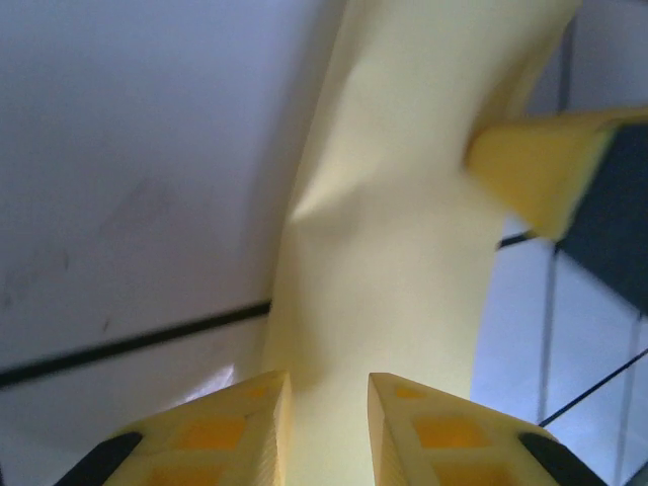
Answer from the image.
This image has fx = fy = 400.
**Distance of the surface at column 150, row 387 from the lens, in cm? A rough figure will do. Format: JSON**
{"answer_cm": 9}

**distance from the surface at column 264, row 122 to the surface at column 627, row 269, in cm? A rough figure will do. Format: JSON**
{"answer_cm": 10}

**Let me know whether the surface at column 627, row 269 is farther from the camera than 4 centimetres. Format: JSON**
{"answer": true}

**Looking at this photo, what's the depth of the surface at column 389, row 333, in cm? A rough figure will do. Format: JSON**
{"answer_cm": 13}

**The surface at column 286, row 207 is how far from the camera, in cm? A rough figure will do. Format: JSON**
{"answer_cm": 10}

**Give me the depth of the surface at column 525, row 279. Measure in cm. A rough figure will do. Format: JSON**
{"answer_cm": 17}

